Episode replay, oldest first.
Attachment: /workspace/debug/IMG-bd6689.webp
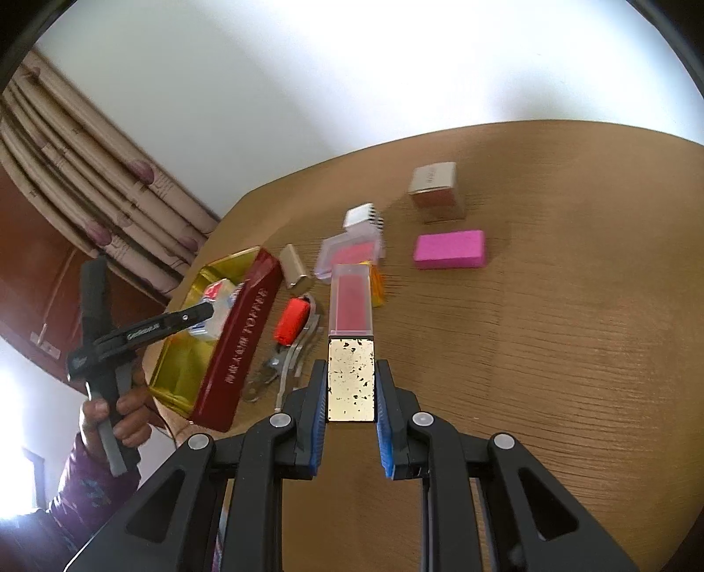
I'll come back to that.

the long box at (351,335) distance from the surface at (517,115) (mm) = 414
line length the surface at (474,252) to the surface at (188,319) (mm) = 290
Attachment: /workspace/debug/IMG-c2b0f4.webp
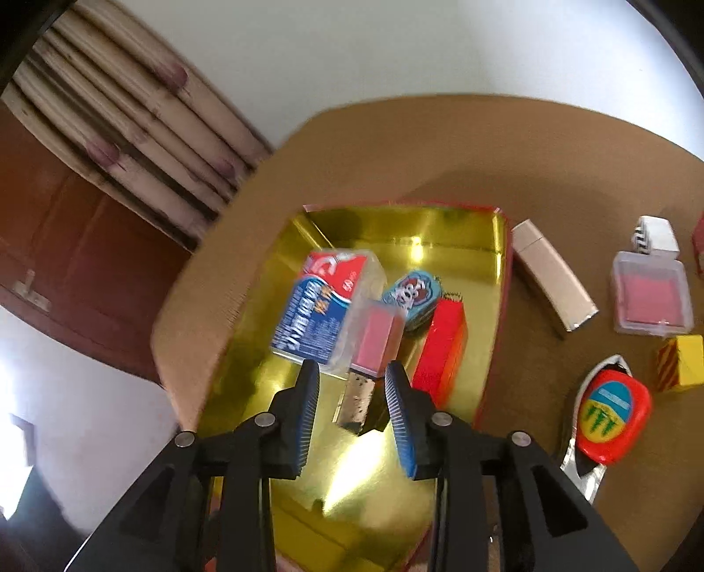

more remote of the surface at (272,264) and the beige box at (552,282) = surface at (272,264)
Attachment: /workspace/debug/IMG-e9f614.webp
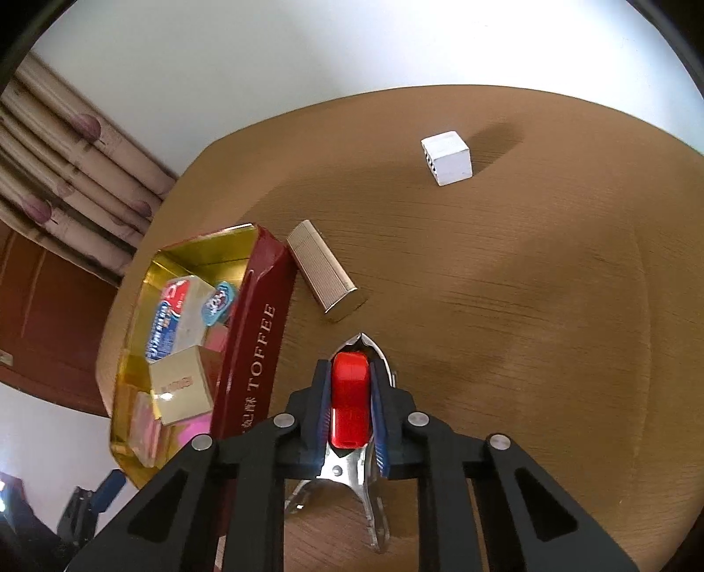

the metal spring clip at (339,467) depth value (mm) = 124
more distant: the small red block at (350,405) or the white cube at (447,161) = white cube
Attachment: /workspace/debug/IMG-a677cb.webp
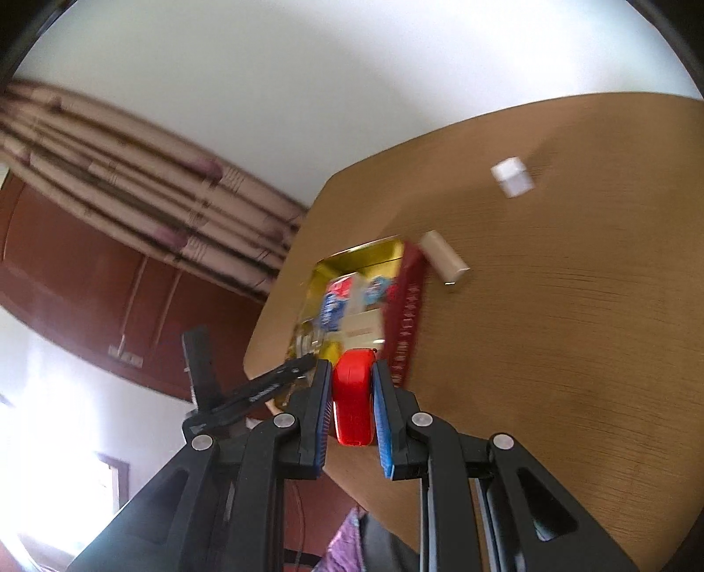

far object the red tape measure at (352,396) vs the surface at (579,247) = surface at (579,247)
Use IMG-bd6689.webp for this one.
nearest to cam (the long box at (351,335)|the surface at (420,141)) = long box at (351,335)
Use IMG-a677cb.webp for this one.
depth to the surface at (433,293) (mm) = 301
